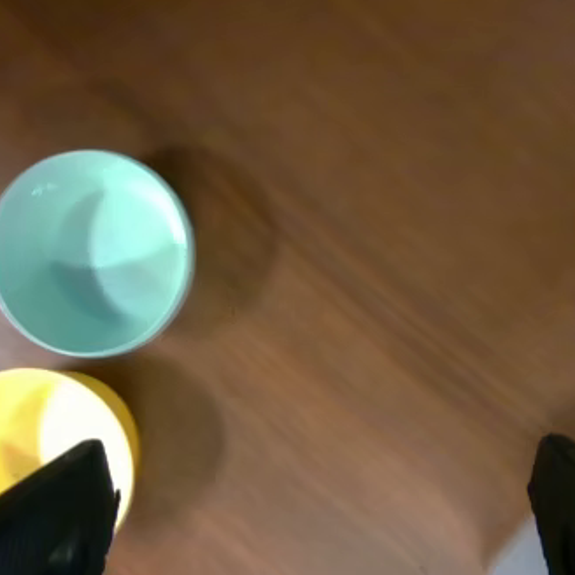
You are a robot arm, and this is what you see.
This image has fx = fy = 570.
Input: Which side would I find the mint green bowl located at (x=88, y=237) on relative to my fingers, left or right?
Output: Left
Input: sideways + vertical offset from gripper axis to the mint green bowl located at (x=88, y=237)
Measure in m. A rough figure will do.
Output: 0.16m left, 0.08m down
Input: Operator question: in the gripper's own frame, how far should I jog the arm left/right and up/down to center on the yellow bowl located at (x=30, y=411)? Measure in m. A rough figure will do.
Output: 0.20m left, 0.18m down
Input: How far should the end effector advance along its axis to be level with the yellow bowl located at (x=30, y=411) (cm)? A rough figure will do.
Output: 22cm
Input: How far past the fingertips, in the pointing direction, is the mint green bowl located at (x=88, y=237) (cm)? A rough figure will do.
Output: 27cm
